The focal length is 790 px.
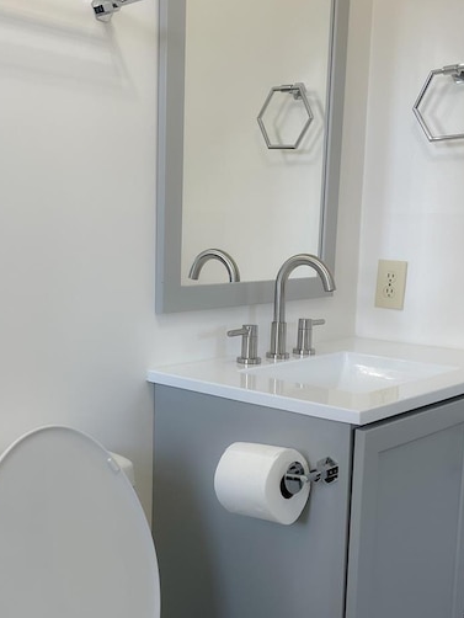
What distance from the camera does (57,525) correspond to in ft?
3.77

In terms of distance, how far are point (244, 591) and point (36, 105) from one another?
95 cm

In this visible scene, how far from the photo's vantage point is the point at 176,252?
1.60 meters

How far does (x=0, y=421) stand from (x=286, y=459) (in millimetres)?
489

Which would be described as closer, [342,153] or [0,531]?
[0,531]

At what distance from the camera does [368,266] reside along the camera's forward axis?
2132 millimetres

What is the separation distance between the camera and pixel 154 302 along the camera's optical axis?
5.21 feet

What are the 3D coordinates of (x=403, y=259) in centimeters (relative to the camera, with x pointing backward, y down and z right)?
(-207, -13, 44)

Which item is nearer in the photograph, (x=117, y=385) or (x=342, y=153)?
(x=117, y=385)

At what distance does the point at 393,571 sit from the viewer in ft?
4.70

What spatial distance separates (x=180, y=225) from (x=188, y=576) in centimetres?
70

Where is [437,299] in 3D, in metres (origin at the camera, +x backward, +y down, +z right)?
(-2.02, -0.02, 0.52)

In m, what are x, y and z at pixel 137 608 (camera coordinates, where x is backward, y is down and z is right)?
(-1.25, 0.49, -0.15)

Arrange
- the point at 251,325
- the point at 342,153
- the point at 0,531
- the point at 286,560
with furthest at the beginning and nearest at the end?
the point at 342,153 → the point at 251,325 → the point at 286,560 → the point at 0,531

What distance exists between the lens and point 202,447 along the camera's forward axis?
1511 millimetres

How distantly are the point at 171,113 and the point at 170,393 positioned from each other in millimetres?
546

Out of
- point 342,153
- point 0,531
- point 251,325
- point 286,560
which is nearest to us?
point 0,531

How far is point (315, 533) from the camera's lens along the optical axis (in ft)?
4.43

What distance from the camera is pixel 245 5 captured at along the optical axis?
1.72 m

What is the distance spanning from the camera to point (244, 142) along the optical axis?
5.77ft

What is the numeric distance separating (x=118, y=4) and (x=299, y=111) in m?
0.63

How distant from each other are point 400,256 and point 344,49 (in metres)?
0.53

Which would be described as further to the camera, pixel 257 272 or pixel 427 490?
pixel 257 272
